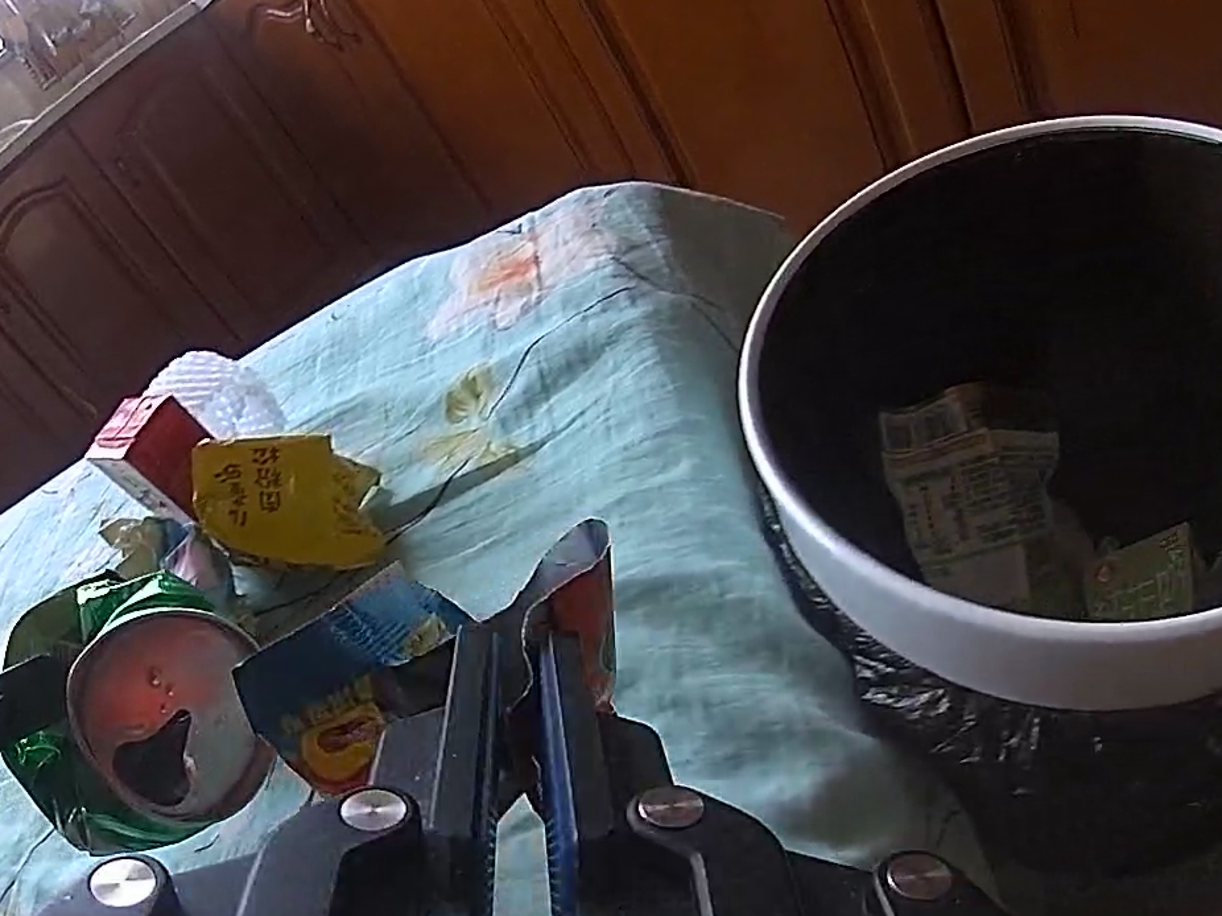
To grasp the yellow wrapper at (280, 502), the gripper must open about 2.3 inches.
